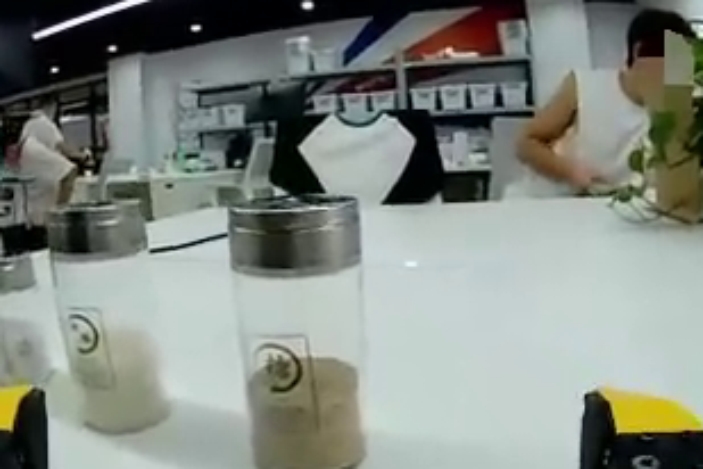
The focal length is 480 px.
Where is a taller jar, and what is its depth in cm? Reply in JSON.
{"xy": [296, 251], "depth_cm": 17.3}
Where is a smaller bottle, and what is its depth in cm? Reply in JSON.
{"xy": [17, 313], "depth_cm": 25.6}
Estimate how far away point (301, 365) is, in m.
0.174
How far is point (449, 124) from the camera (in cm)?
489.5
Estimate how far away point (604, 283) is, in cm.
40.6
